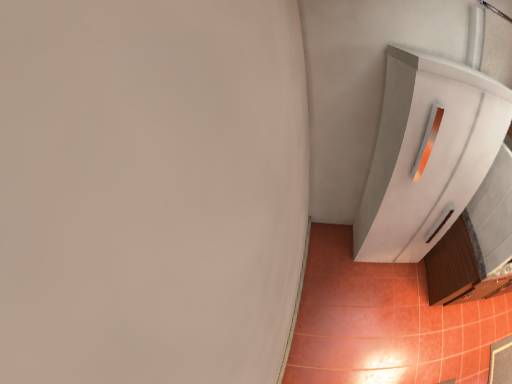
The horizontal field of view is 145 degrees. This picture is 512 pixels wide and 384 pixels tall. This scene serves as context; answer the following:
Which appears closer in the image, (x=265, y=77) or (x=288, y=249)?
(x=265, y=77)

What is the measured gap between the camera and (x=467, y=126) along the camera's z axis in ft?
2.146

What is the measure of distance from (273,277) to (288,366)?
1696 millimetres

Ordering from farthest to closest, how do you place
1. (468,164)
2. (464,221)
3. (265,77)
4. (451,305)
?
(451,305) → (464,221) → (468,164) → (265,77)

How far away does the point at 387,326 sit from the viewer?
1.388 meters

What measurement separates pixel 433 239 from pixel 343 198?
1085mm

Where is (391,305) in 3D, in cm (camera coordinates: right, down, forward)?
(139.4, 116.7, 152.3)

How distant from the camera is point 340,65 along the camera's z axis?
3.664ft

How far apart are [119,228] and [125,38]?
88mm

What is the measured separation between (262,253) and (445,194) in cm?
154.9

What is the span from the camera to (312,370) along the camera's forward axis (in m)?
1.286

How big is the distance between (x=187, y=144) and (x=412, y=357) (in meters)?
2.455

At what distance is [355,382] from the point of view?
1.090 meters

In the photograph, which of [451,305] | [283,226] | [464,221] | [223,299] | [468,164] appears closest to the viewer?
[223,299]

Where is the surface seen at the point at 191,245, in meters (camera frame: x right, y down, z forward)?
(-0.045, 0.037, 0.132)

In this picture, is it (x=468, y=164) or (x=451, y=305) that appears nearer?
(x=468, y=164)

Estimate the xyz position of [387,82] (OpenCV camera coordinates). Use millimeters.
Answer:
(889, -741, 1026)

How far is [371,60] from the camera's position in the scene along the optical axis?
1.012 meters

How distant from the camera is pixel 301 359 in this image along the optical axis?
4.553ft

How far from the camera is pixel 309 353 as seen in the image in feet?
4.643

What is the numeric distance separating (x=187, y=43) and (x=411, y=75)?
1105 millimetres

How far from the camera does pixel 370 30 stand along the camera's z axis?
2.824 feet

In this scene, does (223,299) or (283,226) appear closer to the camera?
(223,299)
